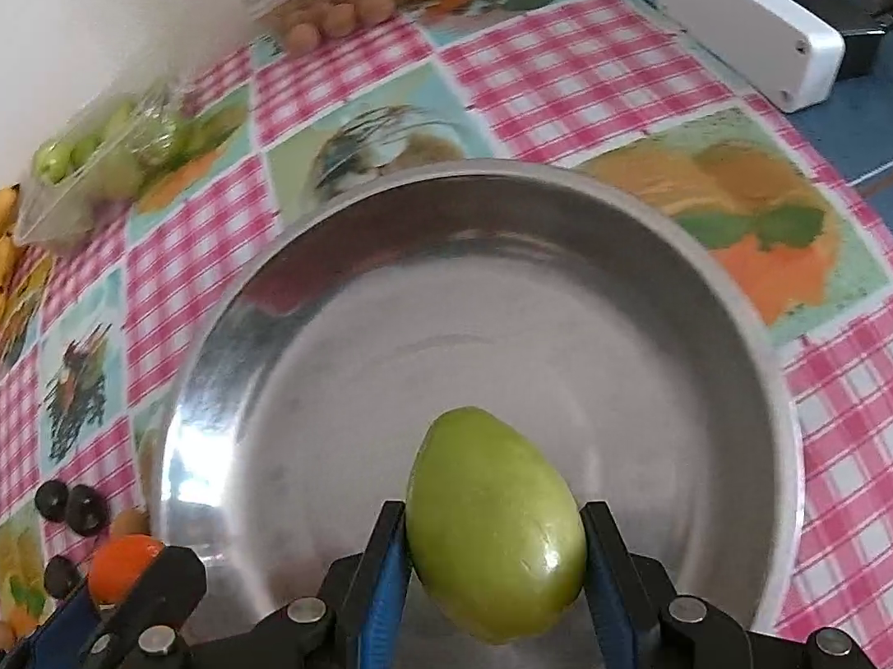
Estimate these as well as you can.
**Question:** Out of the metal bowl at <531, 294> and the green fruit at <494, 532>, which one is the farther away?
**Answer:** The metal bowl

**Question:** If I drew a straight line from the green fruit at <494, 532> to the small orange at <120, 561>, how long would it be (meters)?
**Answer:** 0.116 m

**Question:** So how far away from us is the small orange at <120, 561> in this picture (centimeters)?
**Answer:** 11.5 cm

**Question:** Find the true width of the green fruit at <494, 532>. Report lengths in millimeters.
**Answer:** 37 mm

